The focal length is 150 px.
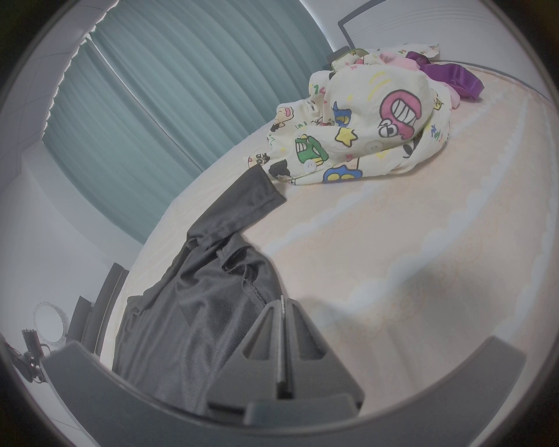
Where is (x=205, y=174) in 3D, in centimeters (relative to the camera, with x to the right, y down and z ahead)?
(-44.5, -30.0, 84.0)

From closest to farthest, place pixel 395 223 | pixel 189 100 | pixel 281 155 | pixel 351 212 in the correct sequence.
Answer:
pixel 395 223 < pixel 351 212 < pixel 281 155 < pixel 189 100

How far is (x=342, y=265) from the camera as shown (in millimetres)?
99

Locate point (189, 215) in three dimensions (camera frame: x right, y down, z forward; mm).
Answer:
(-275, -24, 421)

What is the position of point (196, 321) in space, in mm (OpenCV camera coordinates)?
(-77, 91, 115)

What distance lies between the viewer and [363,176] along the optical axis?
0.130 metres

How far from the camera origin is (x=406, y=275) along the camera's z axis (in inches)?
2.80

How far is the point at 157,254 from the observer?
0.395 m

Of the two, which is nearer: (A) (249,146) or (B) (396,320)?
(B) (396,320)

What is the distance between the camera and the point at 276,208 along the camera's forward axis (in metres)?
0.186

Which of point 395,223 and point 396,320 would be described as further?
point 395,223

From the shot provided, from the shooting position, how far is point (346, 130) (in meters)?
0.116

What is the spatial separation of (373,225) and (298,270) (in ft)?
0.223

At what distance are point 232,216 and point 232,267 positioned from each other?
0.249 feet

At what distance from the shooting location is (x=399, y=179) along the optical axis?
4.39 inches

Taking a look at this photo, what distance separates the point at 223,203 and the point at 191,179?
61.73 inches

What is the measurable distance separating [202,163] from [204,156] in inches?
3.21

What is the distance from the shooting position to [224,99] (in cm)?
102.8

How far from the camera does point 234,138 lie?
126.8 centimetres

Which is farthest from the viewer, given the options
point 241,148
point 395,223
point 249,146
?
point 241,148

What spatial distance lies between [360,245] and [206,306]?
0.451 ft

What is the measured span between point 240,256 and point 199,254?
0.249ft

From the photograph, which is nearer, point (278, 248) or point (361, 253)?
point (361, 253)
